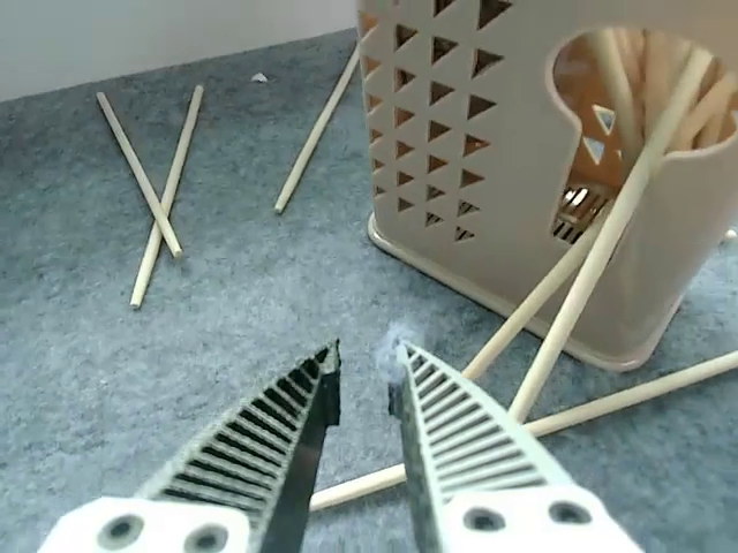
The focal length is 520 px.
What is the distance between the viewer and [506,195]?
0.609ft

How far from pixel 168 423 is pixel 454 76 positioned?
0.166 m

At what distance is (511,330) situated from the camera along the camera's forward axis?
0.625 feet

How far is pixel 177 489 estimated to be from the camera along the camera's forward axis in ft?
0.272

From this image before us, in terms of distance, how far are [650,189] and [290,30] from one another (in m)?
0.332

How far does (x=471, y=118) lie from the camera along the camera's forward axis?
0.574ft

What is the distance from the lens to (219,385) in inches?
8.47

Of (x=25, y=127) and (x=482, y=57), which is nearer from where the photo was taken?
(x=482, y=57)

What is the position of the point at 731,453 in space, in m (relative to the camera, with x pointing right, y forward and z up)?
(0.130, 0.186, -0.063)

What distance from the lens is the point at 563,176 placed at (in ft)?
0.545

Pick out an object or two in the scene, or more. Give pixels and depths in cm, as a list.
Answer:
- basket (484,151): 17.9 cm

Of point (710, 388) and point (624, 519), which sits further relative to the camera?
point (710, 388)

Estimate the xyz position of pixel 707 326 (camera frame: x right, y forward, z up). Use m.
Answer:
(0.143, 0.221, -0.021)

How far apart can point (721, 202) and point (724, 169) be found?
0.012 metres

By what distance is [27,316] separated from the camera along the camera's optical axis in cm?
24.4

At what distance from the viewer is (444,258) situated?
234mm

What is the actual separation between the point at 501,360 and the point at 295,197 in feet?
0.471

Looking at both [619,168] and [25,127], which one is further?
[25,127]
